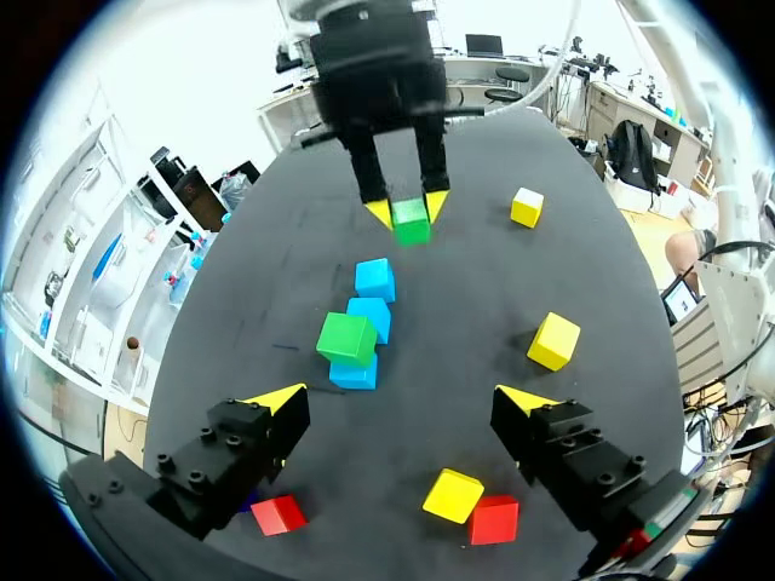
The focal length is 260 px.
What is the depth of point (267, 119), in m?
2.013
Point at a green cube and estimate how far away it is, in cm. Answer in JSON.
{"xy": [348, 338], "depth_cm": 16.4}
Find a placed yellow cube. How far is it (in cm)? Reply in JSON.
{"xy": [528, 202], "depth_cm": 23.7}
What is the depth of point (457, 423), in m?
0.174
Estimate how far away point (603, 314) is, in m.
0.189
